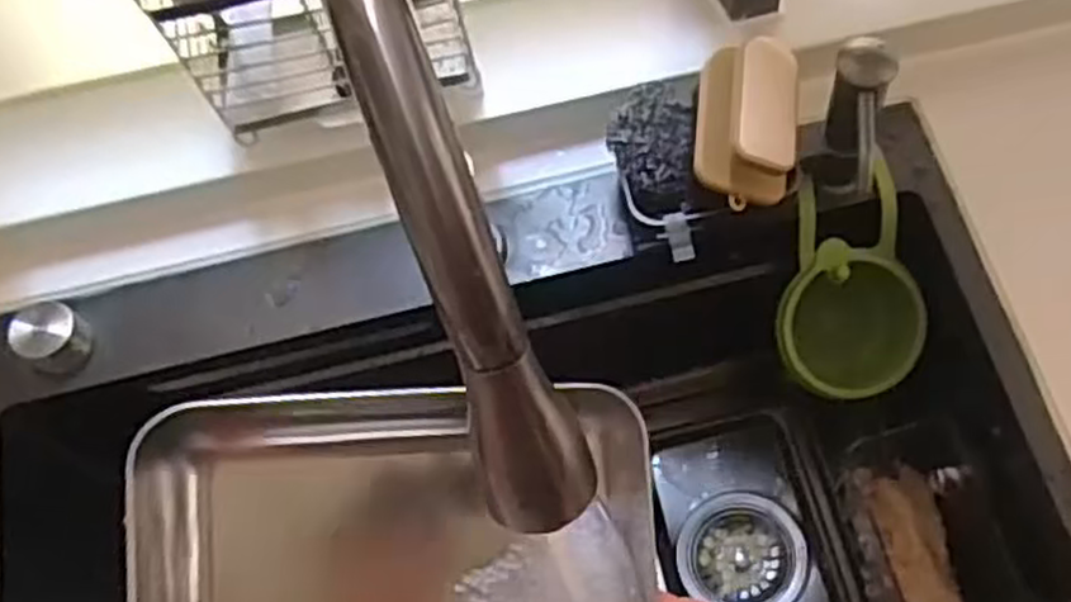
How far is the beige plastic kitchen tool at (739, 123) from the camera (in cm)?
59.6
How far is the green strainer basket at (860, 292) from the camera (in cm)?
70.2
